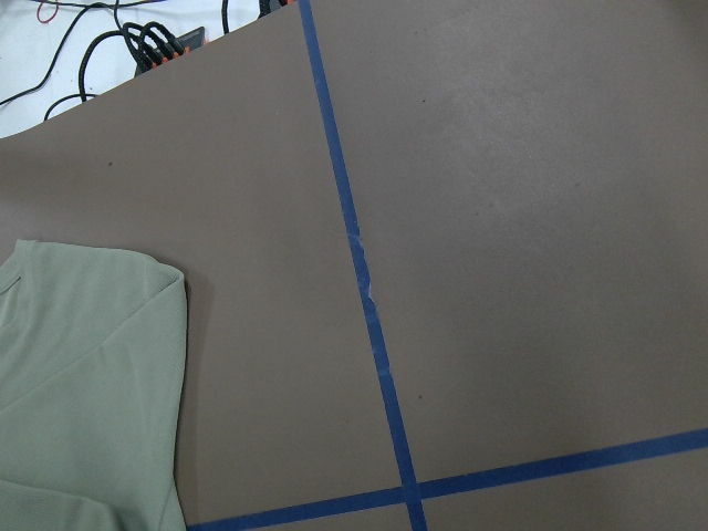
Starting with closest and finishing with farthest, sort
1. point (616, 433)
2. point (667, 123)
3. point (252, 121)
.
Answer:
point (616, 433) → point (667, 123) → point (252, 121)

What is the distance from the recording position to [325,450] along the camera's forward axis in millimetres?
355

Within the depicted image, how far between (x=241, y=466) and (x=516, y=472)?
0.192 m

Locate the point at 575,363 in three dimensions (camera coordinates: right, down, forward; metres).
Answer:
(0.136, 0.062, 0.316)

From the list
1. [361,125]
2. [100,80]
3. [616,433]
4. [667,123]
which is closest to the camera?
[616,433]

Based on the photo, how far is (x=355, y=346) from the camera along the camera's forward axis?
0.364m

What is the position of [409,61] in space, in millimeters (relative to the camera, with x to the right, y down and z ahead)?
(42, -157, 397)

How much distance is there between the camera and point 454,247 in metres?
0.356

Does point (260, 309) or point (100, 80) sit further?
point (100, 80)

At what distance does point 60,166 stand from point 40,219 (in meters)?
0.055

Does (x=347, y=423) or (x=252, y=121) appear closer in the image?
(x=347, y=423)

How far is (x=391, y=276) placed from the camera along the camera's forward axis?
1.201 ft

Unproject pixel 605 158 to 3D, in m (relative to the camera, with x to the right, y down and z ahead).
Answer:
(0.164, -0.069, 0.335)

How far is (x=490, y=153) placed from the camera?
0.361 meters

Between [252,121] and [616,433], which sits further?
[252,121]

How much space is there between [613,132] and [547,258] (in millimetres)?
95

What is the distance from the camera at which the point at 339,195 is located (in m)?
0.393

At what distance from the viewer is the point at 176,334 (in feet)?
1.328

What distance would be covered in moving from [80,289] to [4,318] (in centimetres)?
9.1

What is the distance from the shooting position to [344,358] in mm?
365

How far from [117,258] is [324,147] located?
208 millimetres

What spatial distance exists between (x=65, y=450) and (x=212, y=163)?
270 millimetres

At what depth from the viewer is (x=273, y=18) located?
0.450 m
